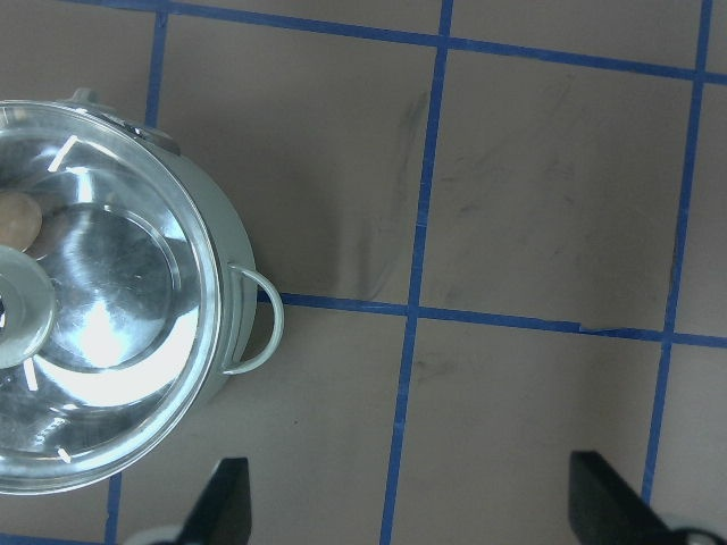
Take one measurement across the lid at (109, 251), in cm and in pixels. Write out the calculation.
Physical span ≈ 22.9 cm
Edges: (109, 123), (109, 474)
Span in pixels = 474 − 123 = 351 px
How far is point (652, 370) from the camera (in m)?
0.48
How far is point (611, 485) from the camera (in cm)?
12.3
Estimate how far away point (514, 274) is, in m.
0.47
